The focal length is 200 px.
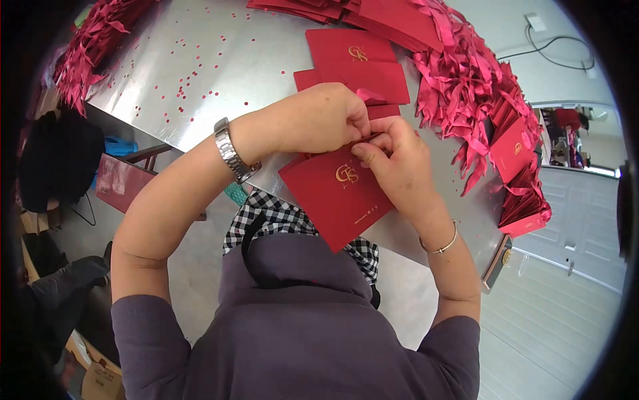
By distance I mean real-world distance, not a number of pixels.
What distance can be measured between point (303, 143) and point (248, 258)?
0.240 meters

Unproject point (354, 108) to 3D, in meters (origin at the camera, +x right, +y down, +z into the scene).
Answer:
(0.029, -0.093, 0.169)

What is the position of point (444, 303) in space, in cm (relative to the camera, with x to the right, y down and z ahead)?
(19.8, 15.1, 26.5)

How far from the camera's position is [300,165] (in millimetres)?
229

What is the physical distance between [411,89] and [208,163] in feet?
1.088

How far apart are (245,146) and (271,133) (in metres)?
0.023

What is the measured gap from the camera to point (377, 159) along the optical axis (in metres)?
0.210

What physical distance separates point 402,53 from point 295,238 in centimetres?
39.2

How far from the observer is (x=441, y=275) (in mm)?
256

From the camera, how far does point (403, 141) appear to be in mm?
182

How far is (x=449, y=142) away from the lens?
0.312 meters

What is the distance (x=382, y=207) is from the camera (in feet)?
0.954

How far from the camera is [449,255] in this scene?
224mm

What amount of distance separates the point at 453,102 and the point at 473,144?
10.9 centimetres

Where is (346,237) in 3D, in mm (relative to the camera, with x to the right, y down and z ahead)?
(34, 38, 284)

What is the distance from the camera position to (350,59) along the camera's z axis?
0.236 meters

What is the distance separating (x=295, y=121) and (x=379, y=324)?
0.752 feet

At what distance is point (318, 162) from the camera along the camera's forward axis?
0.236 m
